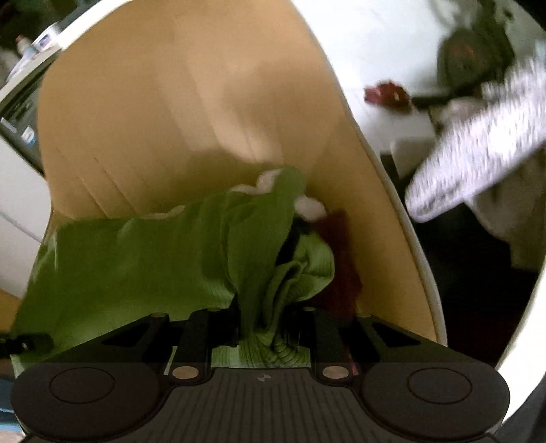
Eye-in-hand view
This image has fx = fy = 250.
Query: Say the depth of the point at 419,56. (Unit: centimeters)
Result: About 82 cm
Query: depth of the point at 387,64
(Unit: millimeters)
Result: About 912 mm
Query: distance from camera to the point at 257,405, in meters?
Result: About 0.04 m
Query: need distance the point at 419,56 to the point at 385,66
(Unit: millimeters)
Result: About 197 mm
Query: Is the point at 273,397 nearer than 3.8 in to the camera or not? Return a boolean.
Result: True
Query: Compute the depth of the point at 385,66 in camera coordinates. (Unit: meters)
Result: About 0.92 m
